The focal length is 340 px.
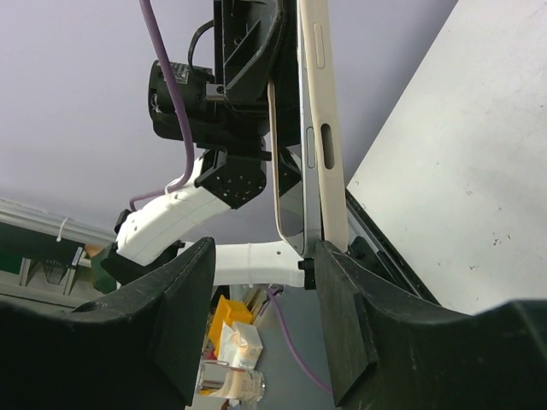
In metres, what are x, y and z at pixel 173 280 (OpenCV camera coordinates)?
(-0.027, 0.021, 0.093)

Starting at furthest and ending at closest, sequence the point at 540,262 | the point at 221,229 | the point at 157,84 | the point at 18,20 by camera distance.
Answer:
the point at 221,229
the point at 18,20
the point at 540,262
the point at 157,84

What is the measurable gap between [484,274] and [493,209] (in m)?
0.08

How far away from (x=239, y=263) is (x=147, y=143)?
13.05 inches

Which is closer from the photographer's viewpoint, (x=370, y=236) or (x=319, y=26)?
(x=319, y=26)

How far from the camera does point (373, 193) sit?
658mm

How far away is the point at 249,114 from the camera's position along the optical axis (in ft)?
1.01

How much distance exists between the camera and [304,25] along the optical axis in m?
0.14

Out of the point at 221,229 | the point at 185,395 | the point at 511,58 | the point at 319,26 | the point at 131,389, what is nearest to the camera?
the point at 131,389

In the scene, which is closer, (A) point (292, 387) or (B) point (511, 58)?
(B) point (511, 58)

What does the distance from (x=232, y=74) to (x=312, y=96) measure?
96 millimetres

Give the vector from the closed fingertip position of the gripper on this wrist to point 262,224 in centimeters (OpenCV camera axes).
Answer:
(-1.9, 3.2, 68.6)

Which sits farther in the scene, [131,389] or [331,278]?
[331,278]

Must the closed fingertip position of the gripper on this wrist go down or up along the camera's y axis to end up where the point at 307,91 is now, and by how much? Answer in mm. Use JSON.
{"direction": "up", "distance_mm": 67}

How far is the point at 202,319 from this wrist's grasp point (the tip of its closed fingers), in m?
0.04

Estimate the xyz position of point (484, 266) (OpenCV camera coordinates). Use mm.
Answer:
(258, 76, 404)

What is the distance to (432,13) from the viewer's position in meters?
0.66

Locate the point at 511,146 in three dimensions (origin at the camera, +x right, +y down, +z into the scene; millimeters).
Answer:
(303, -73, 421)

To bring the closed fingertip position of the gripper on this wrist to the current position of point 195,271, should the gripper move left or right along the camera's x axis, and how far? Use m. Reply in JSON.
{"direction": "left", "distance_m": 0.021}

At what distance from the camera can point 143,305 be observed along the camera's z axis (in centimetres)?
7.3

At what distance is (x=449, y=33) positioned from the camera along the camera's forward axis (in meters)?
0.60

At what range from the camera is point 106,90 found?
61.3 cm

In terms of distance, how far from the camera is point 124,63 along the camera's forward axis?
596 mm

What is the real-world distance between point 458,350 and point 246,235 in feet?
2.64

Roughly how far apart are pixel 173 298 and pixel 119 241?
0.42 m

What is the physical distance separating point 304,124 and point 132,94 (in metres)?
0.57

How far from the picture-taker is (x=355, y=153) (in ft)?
2.55
